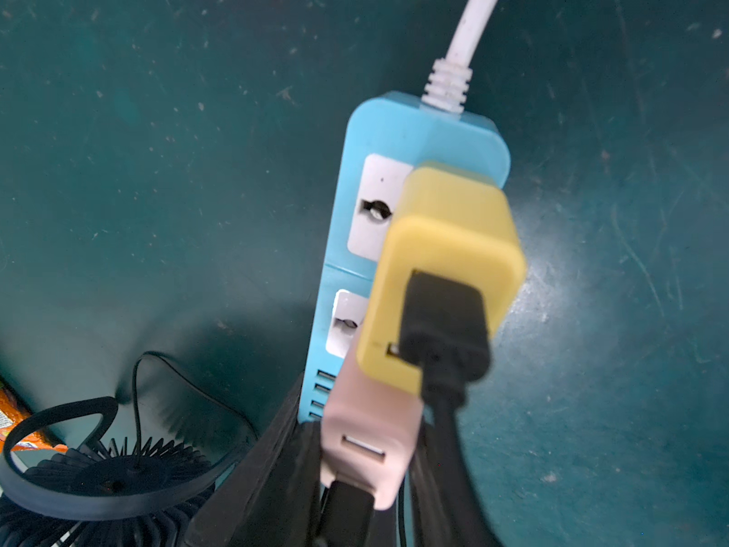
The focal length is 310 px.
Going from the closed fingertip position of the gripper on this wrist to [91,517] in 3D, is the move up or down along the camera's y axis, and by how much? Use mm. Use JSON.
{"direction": "down", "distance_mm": 74}

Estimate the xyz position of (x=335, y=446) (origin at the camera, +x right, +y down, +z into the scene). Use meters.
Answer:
(-0.008, 0.046, 0.088)

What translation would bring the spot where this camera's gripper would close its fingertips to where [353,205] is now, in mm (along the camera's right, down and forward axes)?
(-1, -69, 3)

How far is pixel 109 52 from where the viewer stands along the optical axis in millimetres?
135

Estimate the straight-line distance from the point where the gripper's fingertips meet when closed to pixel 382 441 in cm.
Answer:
1.6

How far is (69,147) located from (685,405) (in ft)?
1.090

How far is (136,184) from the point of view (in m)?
0.164

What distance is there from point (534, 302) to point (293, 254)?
0.116 meters

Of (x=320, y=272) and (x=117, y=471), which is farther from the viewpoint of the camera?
(x=117, y=471)

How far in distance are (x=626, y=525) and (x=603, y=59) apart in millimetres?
235

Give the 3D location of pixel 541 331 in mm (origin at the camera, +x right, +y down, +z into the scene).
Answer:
(82, 25, 145)

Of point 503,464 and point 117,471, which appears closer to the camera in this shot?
point 503,464

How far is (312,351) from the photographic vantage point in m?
0.127

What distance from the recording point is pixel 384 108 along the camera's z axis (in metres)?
0.085

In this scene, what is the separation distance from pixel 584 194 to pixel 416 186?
3.13 inches

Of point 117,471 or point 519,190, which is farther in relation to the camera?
point 117,471

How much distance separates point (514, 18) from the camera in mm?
97

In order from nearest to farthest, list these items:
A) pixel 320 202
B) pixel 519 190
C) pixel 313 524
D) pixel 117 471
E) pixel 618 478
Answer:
pixel 313 524 → pixel 519 190 → pixel 320 202 → pixel 618 478 → pixel 117 471

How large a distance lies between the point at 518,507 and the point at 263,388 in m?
0.183

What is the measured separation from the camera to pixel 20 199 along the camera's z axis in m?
0.192

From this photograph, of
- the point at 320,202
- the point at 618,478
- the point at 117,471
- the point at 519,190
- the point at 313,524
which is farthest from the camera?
the point at 117,471

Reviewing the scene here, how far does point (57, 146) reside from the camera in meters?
0.166

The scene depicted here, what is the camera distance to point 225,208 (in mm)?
157

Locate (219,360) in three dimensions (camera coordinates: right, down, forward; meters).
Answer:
(-0.102, 0.057, 0.215)

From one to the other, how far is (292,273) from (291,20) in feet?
0.339

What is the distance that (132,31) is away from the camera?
128 millimetres

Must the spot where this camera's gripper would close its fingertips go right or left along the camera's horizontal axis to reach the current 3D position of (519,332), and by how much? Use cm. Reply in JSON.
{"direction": "right", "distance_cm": 7.5}
